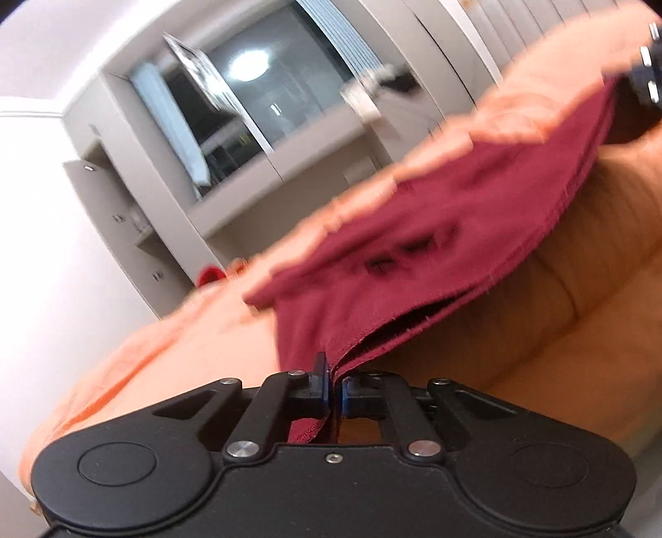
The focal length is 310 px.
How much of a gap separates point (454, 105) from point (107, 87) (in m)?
2.621

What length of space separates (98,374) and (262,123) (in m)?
2.621

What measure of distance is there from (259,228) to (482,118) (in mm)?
2110

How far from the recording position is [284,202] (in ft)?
8.080

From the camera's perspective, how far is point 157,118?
2.036 meters

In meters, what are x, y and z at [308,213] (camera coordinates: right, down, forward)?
(-0.232, -0.601, 2.512)

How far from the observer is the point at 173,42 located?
1553mm

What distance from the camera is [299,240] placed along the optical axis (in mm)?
762

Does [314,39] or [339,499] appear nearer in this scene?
[339,499]

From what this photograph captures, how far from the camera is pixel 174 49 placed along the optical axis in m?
1.572

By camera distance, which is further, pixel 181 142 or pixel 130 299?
pixel 181 142

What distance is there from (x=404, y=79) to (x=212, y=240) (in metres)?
1.755

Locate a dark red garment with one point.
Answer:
(413, 248)

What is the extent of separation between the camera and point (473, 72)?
1638mm

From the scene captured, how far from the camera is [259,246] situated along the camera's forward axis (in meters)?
2.584

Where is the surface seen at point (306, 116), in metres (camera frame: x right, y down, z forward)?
(-0.270, -1.561, 2.550)

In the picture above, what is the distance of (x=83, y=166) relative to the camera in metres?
1.718

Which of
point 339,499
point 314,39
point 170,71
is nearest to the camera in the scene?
point 339,499
